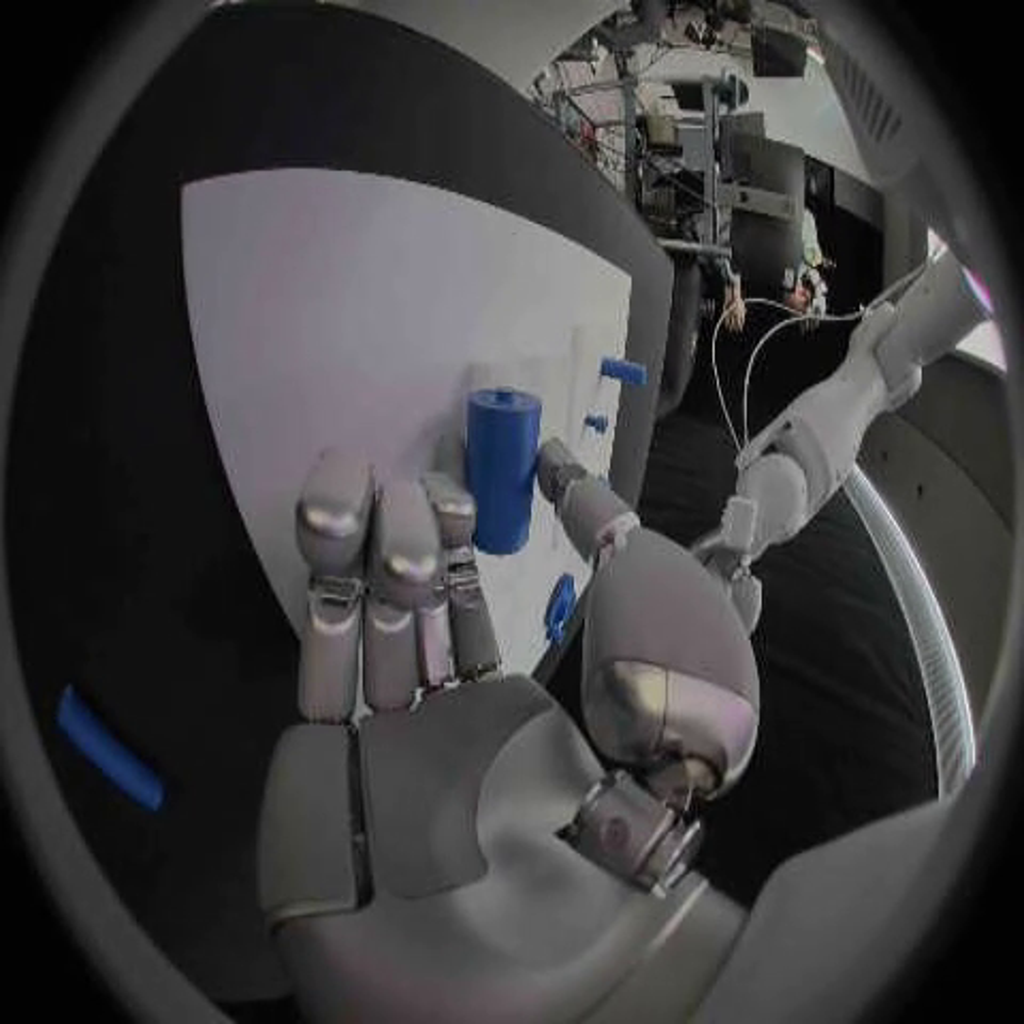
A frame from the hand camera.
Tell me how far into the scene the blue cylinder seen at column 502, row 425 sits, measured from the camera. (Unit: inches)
5
